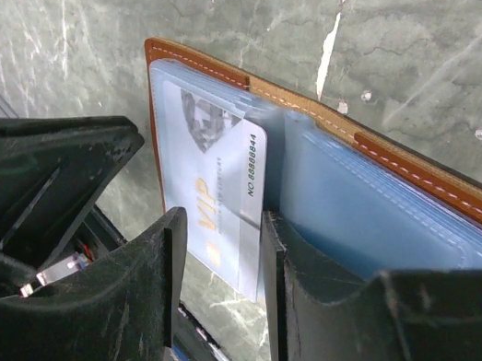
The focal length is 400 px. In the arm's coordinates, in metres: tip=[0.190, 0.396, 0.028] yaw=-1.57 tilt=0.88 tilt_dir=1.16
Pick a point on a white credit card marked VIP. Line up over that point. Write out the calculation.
White credit card marked VIP: pixel (224, 180)
Spot straight below the gripper: (234, 212)
Offset right in the picture ≈ -0.005 m
Offset up in the picture ≈ 0.012 m
Picture right, in the arm's axes = (cos(yaw), sin(yaw)) = (cos(-1.57), sin(-1.57)) = (0.001, -1.000)
Picture up, in the arm's axes = (-sin(yaw), cos(yaw)) = (1.000, 0.001)
Move = offset right × picture right + offset up × picture up = -0.005 × (0.001, -1.000) + 0.012 × (1.000, 0.001) = (0.012, 0.005) m
Goal = tip + move = (0.190, 0.396) + (0.012, 0.005) = (0.202, 0.401) m
Distance to move = √(0.012² + 0.005²) = 0.013 m
Lined up before the move (within 0.02 m)? 0.013 < 0.02, so yes
